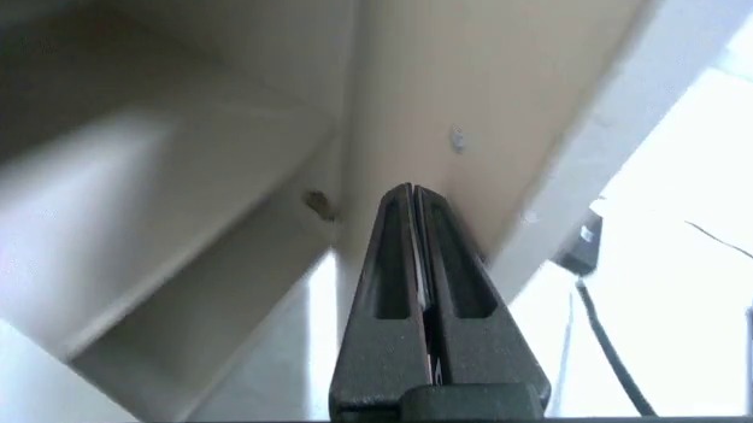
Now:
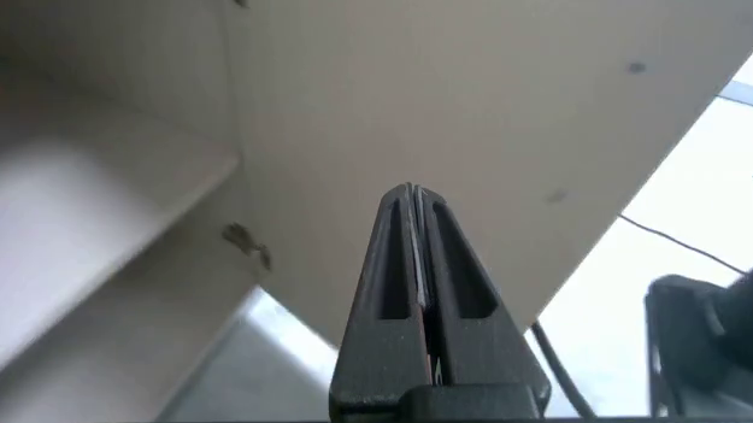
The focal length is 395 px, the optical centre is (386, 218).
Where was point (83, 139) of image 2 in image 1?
[207, 99]
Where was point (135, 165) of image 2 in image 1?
[253, 129]
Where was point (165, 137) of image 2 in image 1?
[278, 105]
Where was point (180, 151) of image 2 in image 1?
[292, 119]
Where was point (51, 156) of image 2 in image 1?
[181, 113]
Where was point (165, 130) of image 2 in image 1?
[277, 98]
